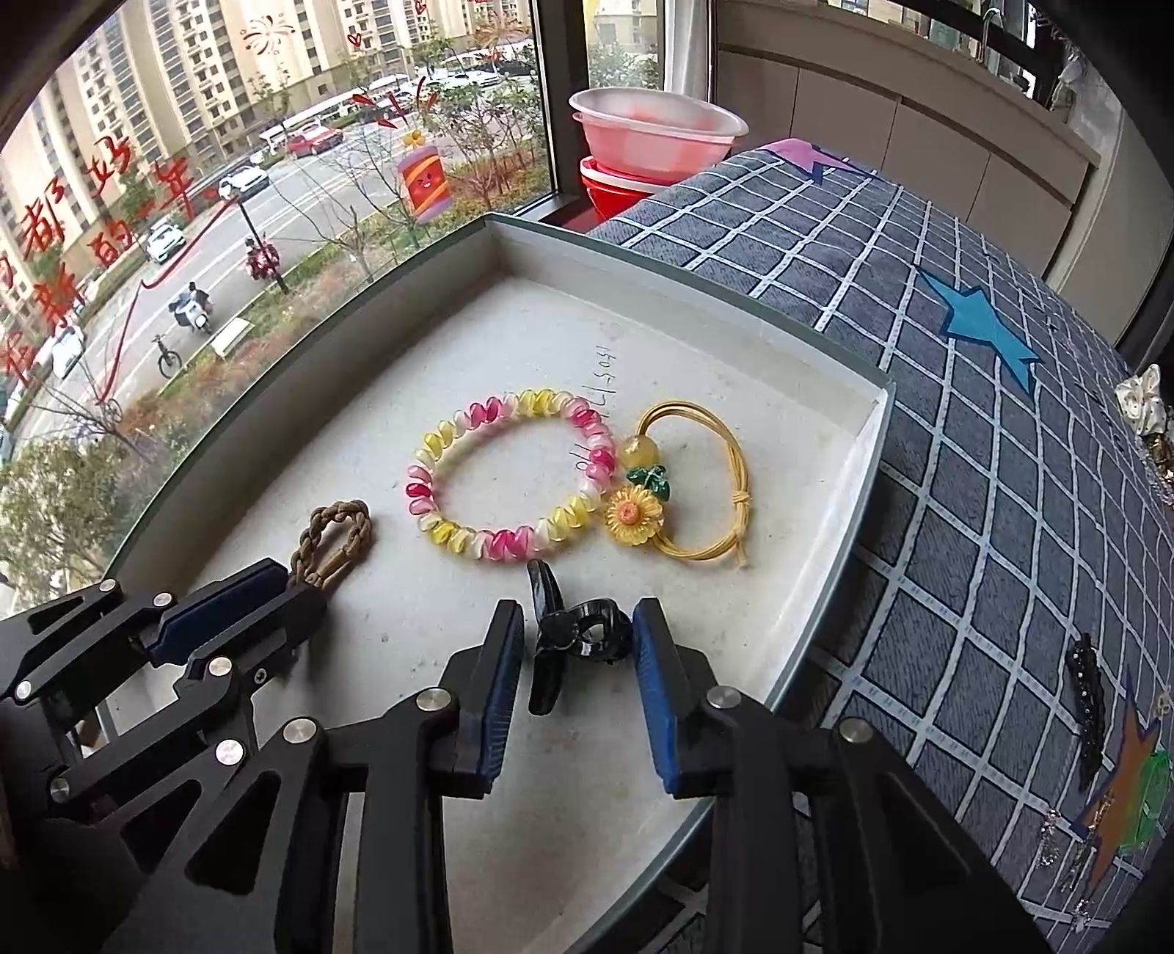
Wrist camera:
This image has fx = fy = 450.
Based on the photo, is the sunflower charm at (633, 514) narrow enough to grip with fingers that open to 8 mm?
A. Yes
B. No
B. No
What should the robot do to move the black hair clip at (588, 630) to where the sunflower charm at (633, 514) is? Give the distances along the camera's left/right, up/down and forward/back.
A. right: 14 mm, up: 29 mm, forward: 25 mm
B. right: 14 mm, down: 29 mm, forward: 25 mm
A. right: 14 mm, up: 29 mm, forward: 25 mm
